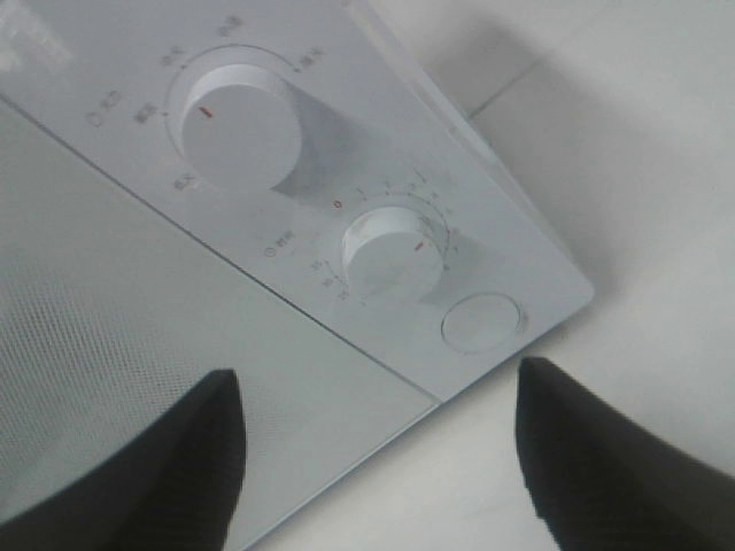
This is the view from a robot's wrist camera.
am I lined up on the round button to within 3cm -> no
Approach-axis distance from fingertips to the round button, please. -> around 12.0cm
